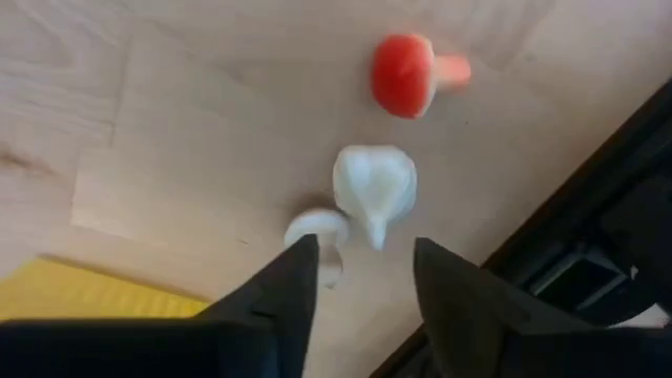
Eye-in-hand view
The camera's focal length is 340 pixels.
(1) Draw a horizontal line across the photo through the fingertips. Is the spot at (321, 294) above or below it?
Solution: Below
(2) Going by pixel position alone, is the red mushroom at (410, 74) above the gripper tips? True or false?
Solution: True
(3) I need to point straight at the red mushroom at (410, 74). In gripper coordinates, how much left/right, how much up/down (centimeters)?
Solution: Right 1.2 centimeters, up 5.3 centimeters
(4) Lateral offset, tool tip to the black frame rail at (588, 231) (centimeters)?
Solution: Right 10.6 centimeters
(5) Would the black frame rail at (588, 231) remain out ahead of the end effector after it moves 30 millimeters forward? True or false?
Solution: True
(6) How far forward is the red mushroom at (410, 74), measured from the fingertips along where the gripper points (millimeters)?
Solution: 18 millimeters
